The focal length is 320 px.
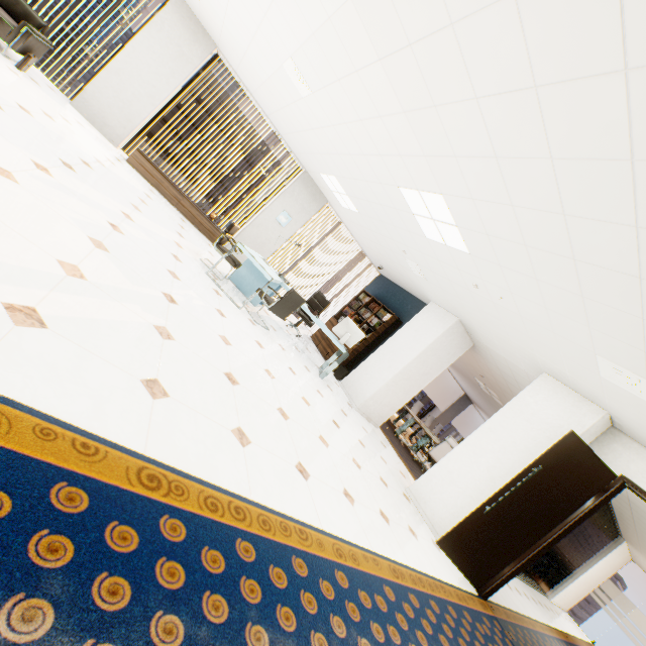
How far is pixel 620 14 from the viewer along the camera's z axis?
1446 mm

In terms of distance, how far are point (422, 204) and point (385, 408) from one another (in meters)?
4.72

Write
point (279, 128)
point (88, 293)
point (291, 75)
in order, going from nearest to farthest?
point (88, 293), point (291, 75), point (279, 128)

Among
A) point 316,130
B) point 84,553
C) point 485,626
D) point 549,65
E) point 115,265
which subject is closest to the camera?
point 84,553

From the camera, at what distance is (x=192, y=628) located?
1180mm

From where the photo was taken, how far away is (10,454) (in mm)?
1116

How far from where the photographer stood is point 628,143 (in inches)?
71.0

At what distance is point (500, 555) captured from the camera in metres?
4.43

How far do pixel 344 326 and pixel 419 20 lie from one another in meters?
4.85

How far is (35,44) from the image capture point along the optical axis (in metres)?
5.19

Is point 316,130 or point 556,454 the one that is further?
point 316,130

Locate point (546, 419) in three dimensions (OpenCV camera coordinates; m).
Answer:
(3.36, 1.45, 4.86)

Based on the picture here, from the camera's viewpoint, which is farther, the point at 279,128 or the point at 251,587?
the point at 279,128

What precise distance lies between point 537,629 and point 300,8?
32.6 feet

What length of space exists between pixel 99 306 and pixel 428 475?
529 cm

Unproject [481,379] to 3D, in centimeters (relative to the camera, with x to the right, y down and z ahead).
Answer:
(476, 168, 968)

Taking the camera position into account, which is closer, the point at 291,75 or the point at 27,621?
the point at 27,621

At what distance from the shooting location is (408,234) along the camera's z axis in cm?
572

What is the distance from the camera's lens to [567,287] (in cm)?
317

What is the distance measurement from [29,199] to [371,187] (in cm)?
449

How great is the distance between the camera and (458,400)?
15055mm

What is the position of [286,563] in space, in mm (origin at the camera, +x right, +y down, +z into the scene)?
(-208, 1357, 1820)

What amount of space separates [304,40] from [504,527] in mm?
6718
